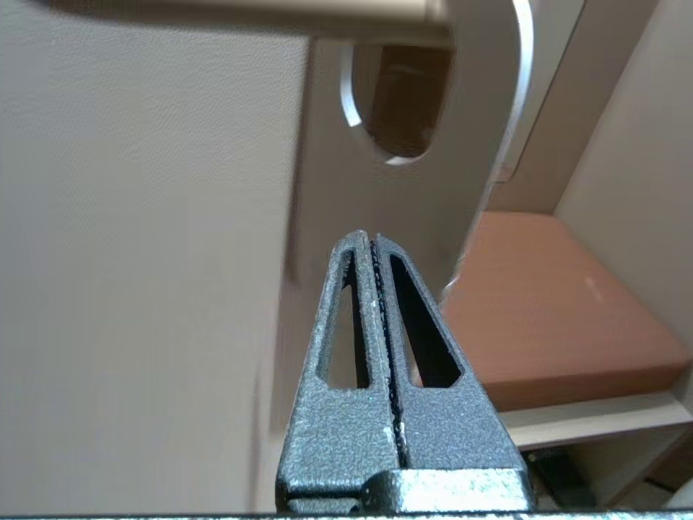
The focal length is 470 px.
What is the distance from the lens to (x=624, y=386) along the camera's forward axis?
30.14 inches

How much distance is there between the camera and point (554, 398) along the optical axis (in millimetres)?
728

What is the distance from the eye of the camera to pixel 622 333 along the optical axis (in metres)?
0.80

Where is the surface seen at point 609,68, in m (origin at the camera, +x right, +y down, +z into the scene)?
(0.491, -0.358, 0.897)

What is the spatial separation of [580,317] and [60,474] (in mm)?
770

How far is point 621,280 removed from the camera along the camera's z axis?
925mm

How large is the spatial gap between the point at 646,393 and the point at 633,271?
226 millimetres

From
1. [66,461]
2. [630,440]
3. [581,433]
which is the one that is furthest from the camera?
[630,440]

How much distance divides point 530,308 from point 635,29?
53.7cm

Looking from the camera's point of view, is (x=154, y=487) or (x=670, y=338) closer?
(x=154, y=487)

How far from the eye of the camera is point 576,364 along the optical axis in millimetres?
715

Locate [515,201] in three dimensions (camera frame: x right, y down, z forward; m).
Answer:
(0.370, -0.128, 1.050)

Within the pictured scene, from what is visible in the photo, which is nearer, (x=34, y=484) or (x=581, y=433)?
(x=34, y=484)

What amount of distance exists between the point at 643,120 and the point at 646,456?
0.62 m

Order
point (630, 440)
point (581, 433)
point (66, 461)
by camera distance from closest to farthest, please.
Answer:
point (66, 461) < point (581, 433) < point (630, 440)

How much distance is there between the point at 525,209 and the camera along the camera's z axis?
3.514 ft

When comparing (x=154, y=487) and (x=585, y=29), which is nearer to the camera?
(x=154, y=487)

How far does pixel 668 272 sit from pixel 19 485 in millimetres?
958

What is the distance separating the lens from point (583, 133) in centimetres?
97.8

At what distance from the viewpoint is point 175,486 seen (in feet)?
1.31

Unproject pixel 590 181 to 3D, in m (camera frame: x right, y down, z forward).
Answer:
(0.505, -0.162, 0.992)

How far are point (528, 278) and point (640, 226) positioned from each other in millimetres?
233

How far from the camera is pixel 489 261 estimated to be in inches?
34.99
